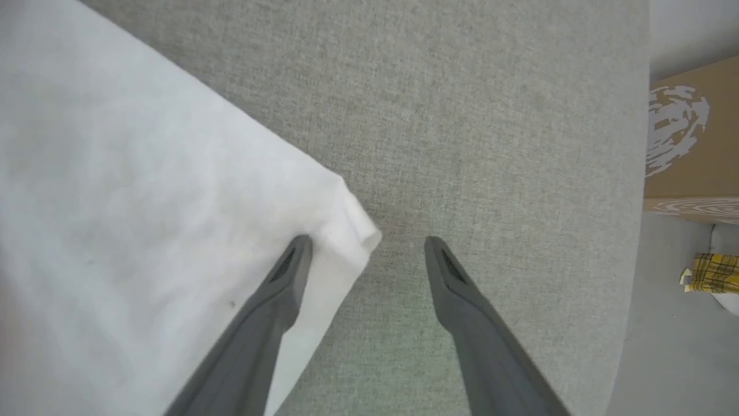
Estimate depth: the spot at (511,293). (in centimetres) Leave out the unit.
Answer:
13.5
Estimate depth: the spot at (344,384). (in centimetres) Leave out the unit.
Answer:
10.9
Estimate depth: the spot at (631,247). (in centimetres) Leave out the unit.
Answer:
17.7
Estimate depth: the spot at (137,336). (in centimetres) Leave out the unit.
Answer:
8.5
Estimate depth: the spot at (671,197). (in centimetres) Leave out the unit.
Answer:
49.8
Estimate depth: the spot at (224,312). (in centimetres) Leave out the unit.
Answer:
9.2
From where this photo was taken, how far away is the spot at (298,328) in centimetres? Leave out the unit.
Answer:
10.1
